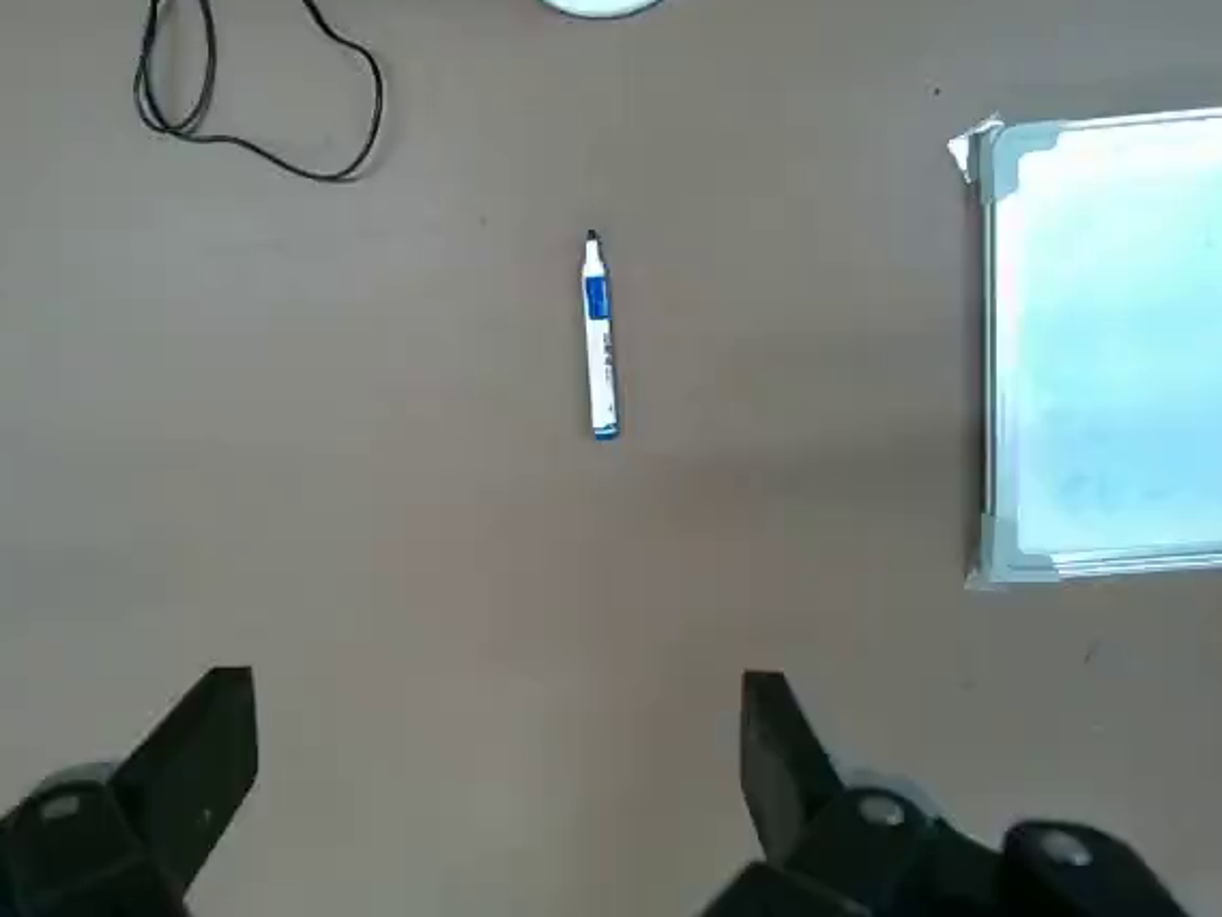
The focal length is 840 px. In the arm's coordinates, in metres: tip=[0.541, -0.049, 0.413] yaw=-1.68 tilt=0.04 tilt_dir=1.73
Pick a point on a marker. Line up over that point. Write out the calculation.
Marker: at (593, 271)
Where the gripper would land: (566, 405)
Offset right in the picture ≈ 0.017 m
Offset up in the picture ≈ 0.089 m
Picture right, in the arm's axes = (cos(yaw), sin(yaw)) = (cos(-1.68), sin(-1.68)) = (-0.109, -0.994)
Picture up, in the arm's axes = (-sin(yaw), cos(yaw)) = (0.994, -0.109)
Move = offset right × picture right + offset up × picture up = 0.017 × (-0.109, -0.994) + 0.089 × (0.994, -0.109) = (0.087, -0.027) m
New position = tip + move = (0.541, -0.049) + (0.087, -0.027) = (0.628, -0.076) m
Distance to move = √(0.087² + (-0.027)²) = 0.091 m
Lined up already (within 0.02 m)? 0.091 ≥ 0.02, so no
